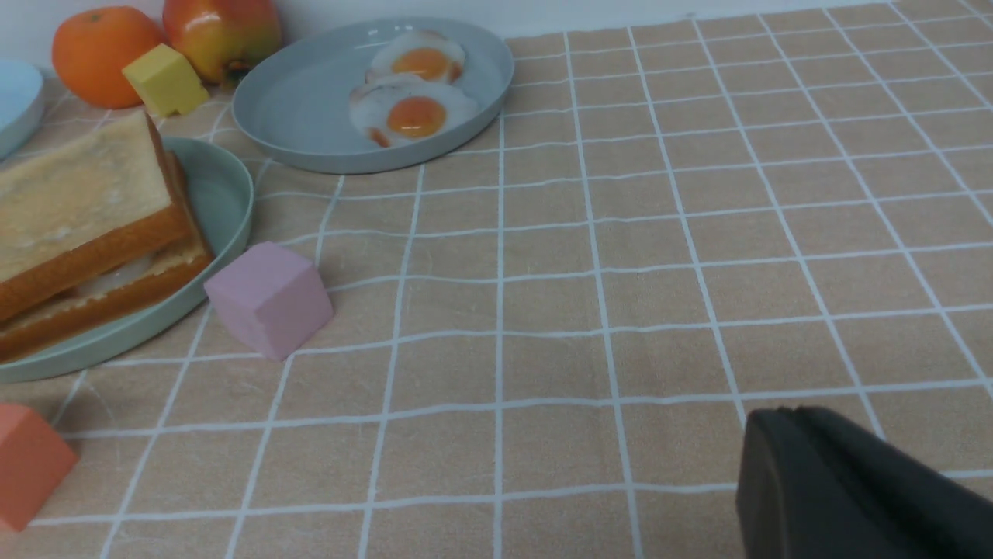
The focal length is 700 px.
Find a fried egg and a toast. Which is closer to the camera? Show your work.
Fried egg: at (422, 53), depth ≈ 50.8 cm
Toast: at (91, 204), depth ≈ 34.0 cm
Compare the depths: 34.0 < 50.8
Closer to the camera: toast
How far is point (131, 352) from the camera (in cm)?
33.0
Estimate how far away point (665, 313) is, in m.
0.317
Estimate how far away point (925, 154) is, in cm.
38.4
